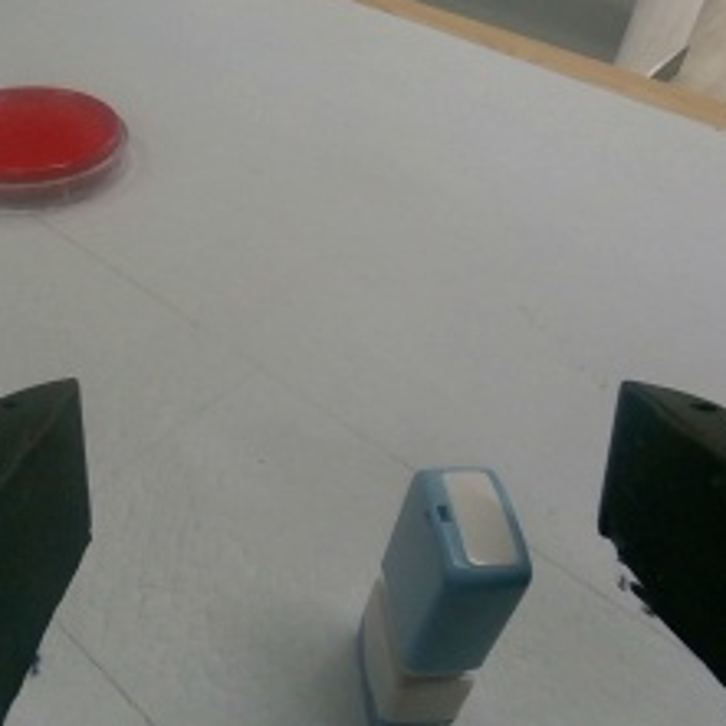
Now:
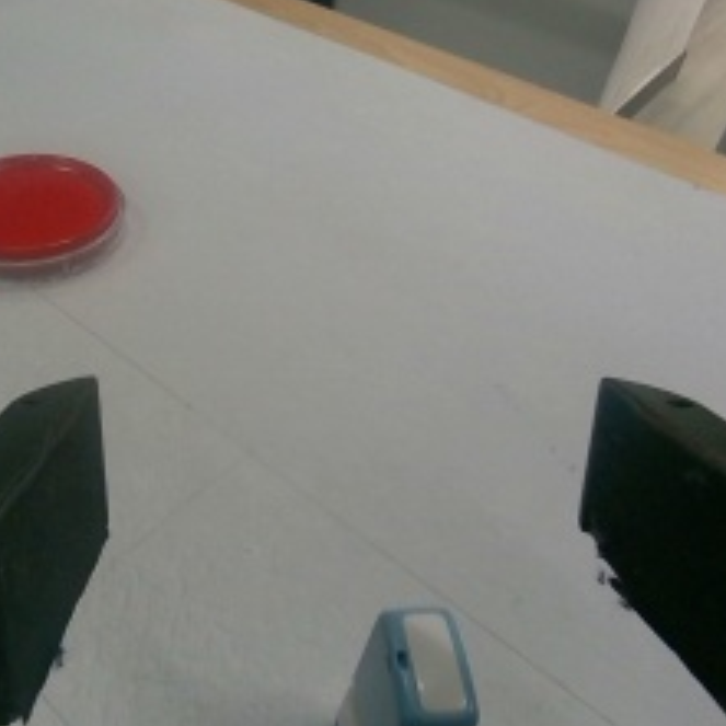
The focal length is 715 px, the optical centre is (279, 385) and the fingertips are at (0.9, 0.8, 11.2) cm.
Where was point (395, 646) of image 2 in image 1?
[434, 501]
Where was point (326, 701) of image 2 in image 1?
[348, 608]
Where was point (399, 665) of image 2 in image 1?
[439, 518]
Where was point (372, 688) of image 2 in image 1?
[404, 567]
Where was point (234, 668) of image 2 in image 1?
[248, 577]
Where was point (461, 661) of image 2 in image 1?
[510, 517]
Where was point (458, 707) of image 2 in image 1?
[508, 562]
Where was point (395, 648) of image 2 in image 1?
[434, 503]
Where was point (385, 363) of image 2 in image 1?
[403, 286]
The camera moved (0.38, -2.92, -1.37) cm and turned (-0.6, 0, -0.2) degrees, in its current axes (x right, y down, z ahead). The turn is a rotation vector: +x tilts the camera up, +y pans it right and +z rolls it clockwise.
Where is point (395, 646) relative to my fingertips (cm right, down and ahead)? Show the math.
Same point in image 1: (434, 501)
Lens distortion: small
Without the rotation = (434, 501) rotated by (0.6, 0, 0.2) degrees = (433, 494)
Disparity in y = 494 - 646 = -152 px
Pixels from centre = 494 - 385 = 109 px
Depth = (focal length * move down - pixels from centre * move ahead) / disparity = (715 * (-2.92) - 109 * (-1.37)) / (-152) = (-2087.8 - (-149.33)) / (-152) = -1938.47 / (-152) = 12.8 cm
Right of the camera = (x - centre x) * depth / focal length = (395 - 279) * 12.8 / 715 = 2.1 cm
Down from the camera = (y - centre y) * depth / focal length = (646 - 385) * 12.8 / 715 = 4.7 cm
Offset = (right, down, depth) - fingertips = (2.1, 4.7, 12.8) - (0.9, 0.8, 11.2) = (1.2, 3.9, 1.6) cm
Between the fingers? no
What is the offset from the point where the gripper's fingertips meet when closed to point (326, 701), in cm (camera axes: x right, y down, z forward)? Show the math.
Same point in image 1: (348, 608)
Lens distortion: small
Without the rotation = (348, 608) rotated by (0.6, 0, 0.2) degrees = (347, 600)
Disparity in y = 600 - 701 = -101 px
Pixels from centre = 600 - 385 = 215 px
Depth = (focal length * move down - pixels from centre * move ahead) / disparity = (715 * (-2.92) - 215 * (-1.37)) / (-101) = (-2087.8 - (-294.55)) / (-101) = -1793.25 / (-101) = 17.8 cm
Right of the camera = (x - centre x) * depth / focal length = (326 - 279) * 17.8 / 715 = 1.2 cm
Down from the camera = (y - centre y) * depth / focal length = (701 - 385) * 17.8 / 715 = 7.9 cm
Offset = (right, down, depth) - fingertips = (1.2, 7.9, 17.8) - (0.9, 0.8, 11.2) = (0.3, 7.1, 6.6) cm
Between the fingers? no
